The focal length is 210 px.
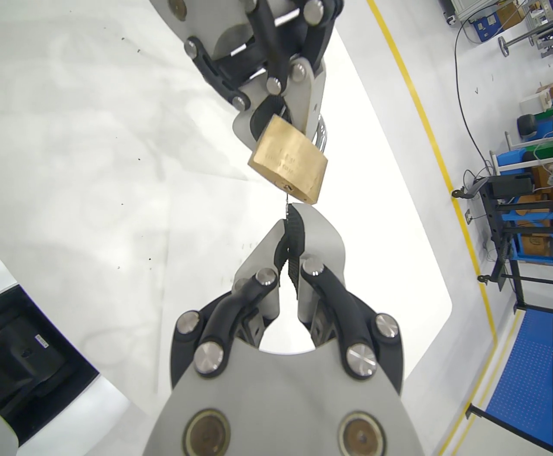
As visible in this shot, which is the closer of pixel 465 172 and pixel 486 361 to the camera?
pixel 465 172

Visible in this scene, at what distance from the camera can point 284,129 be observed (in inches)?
5.03

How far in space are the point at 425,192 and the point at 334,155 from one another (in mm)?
1620

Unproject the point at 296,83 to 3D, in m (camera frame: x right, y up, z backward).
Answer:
(0.008, 0.079, -0.116)

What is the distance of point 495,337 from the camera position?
2163 mm

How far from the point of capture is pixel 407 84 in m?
1.543

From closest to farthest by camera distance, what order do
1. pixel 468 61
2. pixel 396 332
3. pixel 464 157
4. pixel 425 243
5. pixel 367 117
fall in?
pixel 396 332 < pixel 367 117 < pixel 425 243 < pixel 464 157 < pixel 468 61

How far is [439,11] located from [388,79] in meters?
1.415

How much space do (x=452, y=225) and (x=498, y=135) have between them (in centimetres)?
162.2

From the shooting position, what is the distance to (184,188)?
0.265 m

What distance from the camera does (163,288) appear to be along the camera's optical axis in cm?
25.7

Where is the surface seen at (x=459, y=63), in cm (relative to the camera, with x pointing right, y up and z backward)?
(182.9, 161.2, -193.8)

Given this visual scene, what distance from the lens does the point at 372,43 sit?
1.395m

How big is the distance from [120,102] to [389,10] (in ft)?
7.381

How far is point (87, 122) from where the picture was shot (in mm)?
221

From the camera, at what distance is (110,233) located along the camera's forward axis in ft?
0.764

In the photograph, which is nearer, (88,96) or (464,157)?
(88,96)

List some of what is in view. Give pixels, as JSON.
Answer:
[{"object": "keyhole", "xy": [286, 188]}, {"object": "brass padlock", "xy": [289, 163]}]
